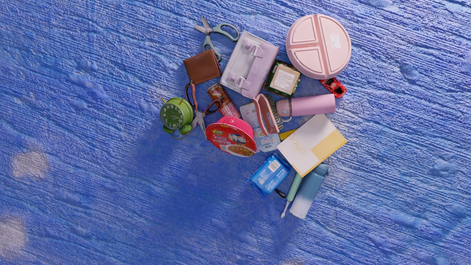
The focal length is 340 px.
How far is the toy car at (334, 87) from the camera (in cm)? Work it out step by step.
Endpoints: (320, 79), (339, 98)
Real size ≈ 9.3 cm
Size in the image = √((339 − 320)² + (98 − 79)²) = 27 px
Depth = focal length × real size ÷ size in the image = 340 × 9.3 ÷ 27 = 117.1 cm
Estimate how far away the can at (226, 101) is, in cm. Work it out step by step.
Endpoints: (215, 84), (237, 117)
Real size ≈ 14.5 cm
Size in the image = √((237 − 215)² + (117 − 84)²) = 40 px
Depth = focal length × real size ÷ size in the image = 340 × 14.5 ÷ 40 = 123.2 cm
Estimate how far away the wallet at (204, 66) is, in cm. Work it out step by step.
Endpoints: (187, 73), (217, 62)
Real size ≈ 11.6 cm
Size in the image = √((217 − 187)² + (73 − 62)²) = 32 px
Depth = focal length × real size ÷ size in the image = 340 × 11.6 ÷ 32 = 123.2 cm
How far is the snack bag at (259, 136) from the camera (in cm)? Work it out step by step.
Endpoints: (249, 103), (272, 150)
Real size ≈ 19.2 cm
Size in the image = √((272 − 249)² + (150 − 103)²) = 52 px
Depth = focal length × real size ÷ size in the image = 340 × 19.2 ÷ 52 = 125.5 cm
